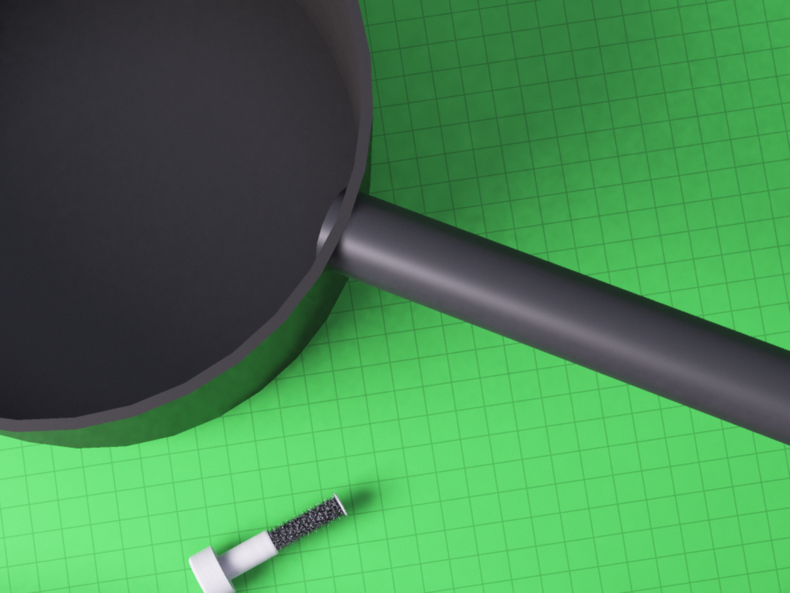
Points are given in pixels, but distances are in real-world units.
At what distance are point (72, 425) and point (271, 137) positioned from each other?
137 mm

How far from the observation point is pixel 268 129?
2.068 feet

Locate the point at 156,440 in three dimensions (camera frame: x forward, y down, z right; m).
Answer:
(0.621, 0.042, -0.070)

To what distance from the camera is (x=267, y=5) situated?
636 millimetres

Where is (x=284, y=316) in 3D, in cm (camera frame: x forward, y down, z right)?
(53.0, 0.5, -2.8)

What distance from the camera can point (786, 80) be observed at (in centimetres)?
63.5

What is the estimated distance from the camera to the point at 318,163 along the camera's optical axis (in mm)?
629

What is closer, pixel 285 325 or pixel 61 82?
pixel 285 325

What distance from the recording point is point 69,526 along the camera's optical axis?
0.62m

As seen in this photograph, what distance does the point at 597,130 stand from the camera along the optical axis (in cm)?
63.4

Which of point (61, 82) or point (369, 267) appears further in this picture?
point (61, 82)

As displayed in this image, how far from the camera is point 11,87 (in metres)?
0.63

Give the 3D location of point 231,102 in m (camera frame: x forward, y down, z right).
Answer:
(0.632, -0.058, -0.049)

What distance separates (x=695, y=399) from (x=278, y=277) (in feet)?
0.51

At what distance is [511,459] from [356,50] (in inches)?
5.52

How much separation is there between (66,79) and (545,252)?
15.2 centimetres

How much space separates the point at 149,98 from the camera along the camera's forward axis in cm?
63.2

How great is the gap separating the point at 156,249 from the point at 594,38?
146 mm

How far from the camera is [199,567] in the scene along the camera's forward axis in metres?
0.60

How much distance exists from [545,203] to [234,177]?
9.3cm
